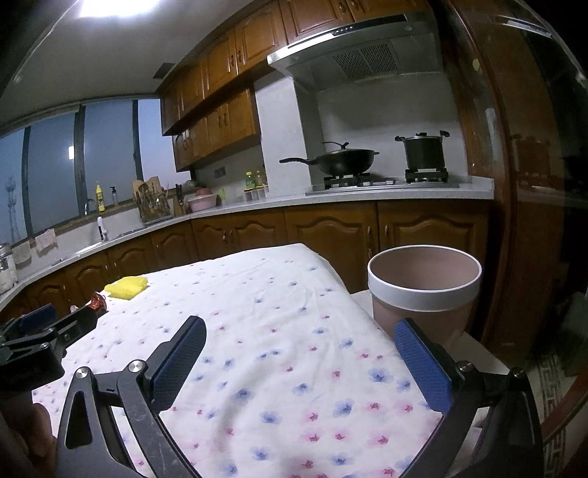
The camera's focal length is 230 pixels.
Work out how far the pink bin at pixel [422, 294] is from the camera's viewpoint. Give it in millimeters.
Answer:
I'd estimate 259 millimeters.
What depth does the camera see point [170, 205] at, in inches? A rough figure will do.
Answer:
Roughly 73 inches from the viewpoint.
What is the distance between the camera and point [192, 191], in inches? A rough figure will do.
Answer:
Approximately 80 inches.
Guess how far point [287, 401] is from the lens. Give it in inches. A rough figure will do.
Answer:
7 inches or so.
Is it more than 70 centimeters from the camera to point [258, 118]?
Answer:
yes
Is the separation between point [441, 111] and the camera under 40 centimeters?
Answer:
no
